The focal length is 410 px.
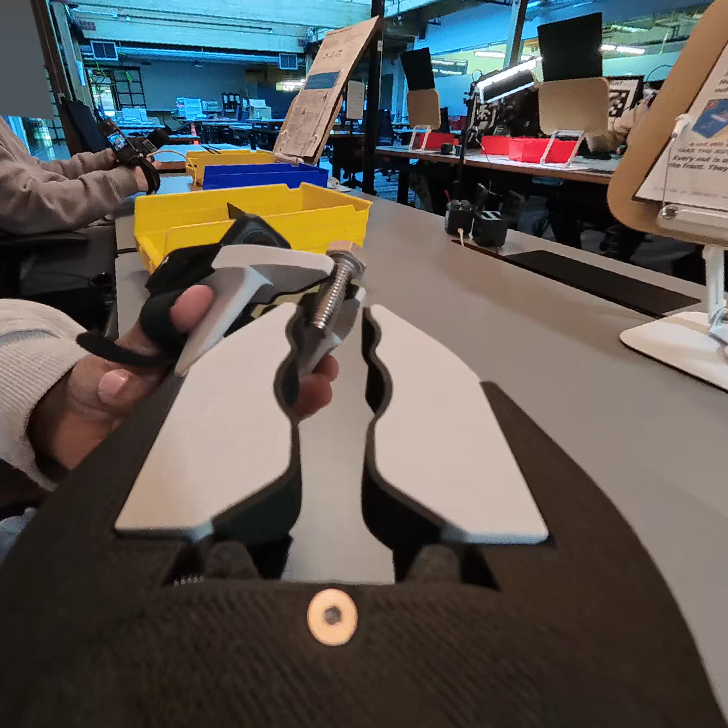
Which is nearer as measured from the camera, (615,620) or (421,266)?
(615,620)

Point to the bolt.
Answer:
(335, 287)

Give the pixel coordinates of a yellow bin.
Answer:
(197,233)

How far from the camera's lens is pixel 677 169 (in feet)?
1.234

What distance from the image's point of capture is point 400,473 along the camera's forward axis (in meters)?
0.076

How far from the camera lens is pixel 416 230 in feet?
2.846

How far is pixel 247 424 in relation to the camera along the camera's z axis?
0.270 ft

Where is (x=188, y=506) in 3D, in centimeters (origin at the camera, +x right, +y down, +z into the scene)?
(-2.9, 2.3, 6.7)

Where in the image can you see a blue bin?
[263, 176]

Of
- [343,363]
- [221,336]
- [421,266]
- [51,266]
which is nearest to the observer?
[221,336]

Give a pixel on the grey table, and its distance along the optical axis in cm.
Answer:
[588,452], 31.7 cm

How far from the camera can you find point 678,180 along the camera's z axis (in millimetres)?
374

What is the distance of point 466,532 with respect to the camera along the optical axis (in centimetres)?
6.8

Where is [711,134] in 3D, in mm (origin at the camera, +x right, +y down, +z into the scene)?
(294, -198, 360)

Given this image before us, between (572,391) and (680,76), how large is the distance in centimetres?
31.1

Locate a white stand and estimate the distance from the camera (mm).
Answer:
[715,351], 448 mm

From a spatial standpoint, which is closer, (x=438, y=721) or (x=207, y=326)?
(x=438, y=721)

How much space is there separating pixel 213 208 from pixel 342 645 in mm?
688

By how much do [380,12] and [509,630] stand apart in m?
1.857

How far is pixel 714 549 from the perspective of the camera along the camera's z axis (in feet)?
0.841

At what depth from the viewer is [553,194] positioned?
200.8 cm

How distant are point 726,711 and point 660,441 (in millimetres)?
177
